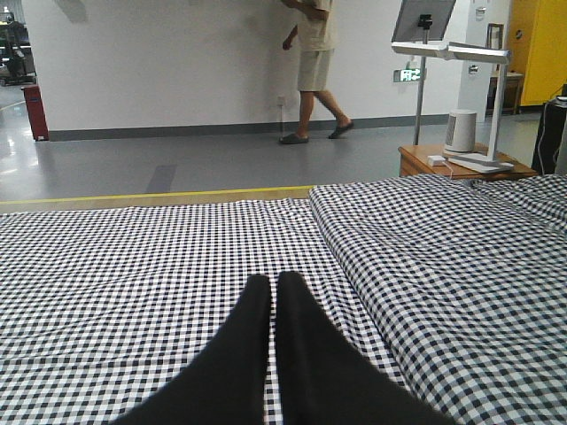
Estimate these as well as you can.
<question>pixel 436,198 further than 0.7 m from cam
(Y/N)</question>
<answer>Y</answer>
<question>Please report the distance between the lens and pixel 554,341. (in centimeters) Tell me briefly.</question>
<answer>Pixel 554,341 is at a depth of 67.1 cm.</answer>
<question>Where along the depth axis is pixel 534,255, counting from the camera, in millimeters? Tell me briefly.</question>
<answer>The estimated depth of pixel 534,255 from the camera is 909 mm.</answer>
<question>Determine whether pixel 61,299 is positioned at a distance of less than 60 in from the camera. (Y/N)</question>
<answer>Y</answer>
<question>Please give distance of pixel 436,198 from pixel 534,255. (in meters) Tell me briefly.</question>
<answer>From pixel 436,198 to pixel 534,255 it is 0.350 m.</answer>
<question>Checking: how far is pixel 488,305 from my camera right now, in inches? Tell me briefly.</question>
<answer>Pixel 488,305 lies at roughly 30.3 in from the camera.</answer>
